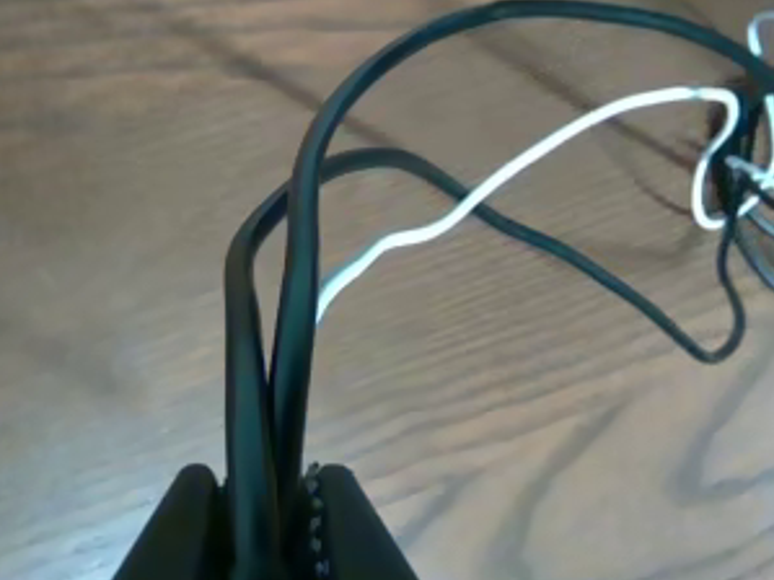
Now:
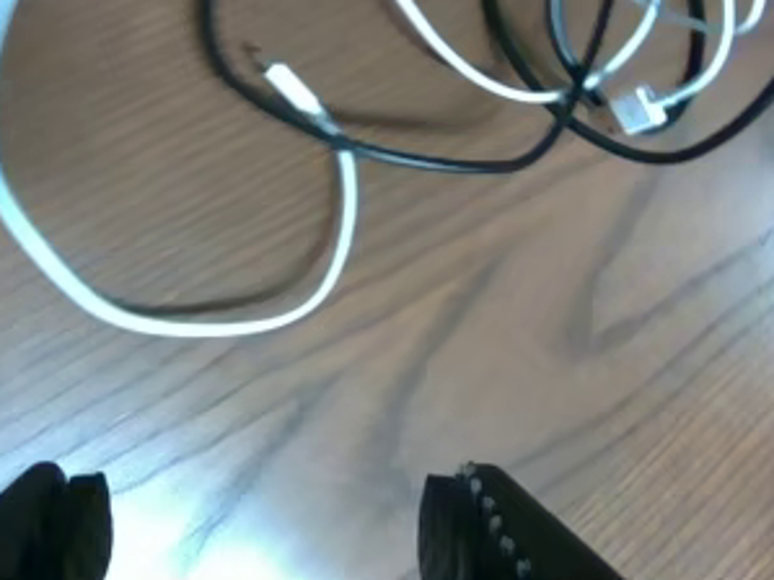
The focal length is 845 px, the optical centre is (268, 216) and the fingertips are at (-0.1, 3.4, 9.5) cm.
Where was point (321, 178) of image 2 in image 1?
[482, 315]
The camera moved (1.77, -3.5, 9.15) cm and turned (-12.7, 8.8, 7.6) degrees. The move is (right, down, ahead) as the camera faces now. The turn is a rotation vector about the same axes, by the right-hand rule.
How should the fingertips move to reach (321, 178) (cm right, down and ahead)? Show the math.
Same point in image 1: (482, 315)
Lens distortion: small
Corrected for the turn = (482, 315) rotated by (12.7, -8.8, -7.6) degrees = (347, 107)
Parallax in y = 107 - 178 = -71 px
Pixels from centre = 107 - 216 = -109 px
Depth = (focal length * move down - pixels from centre * move ahead) / parallax = (845 * (-3.5) - (-109) * 9.15) / (-71) = (-2957.5 - (-997.35)) / (-71) = -1960.15 / (-71) = 27.6 cm
Right of the camera = (x - centre x) * depth / focal length = (321 - 268) * 27.6 / 845 = 1.7 cm
Down from the camera = (y - centre y) * depth / focal length = (178 - 216) * 27.6 / 845 = -1.2 cm
Offset = (right, down, depth) - fingertips = (1.7, -1.2, 27.6) - (-0.1, 3.4, 9.5) = (1.8, -4.6, 18.1) cm
Between the fingers? no
